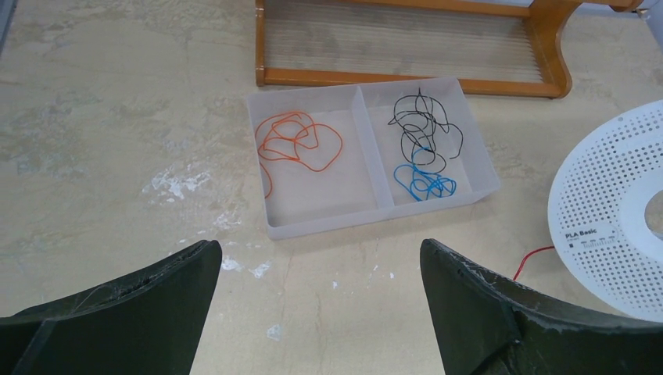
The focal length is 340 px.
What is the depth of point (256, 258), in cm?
39.2
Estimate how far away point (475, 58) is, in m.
0.566
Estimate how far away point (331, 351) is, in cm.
37.0
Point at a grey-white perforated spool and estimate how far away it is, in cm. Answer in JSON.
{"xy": [608, 179], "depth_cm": 30.1}
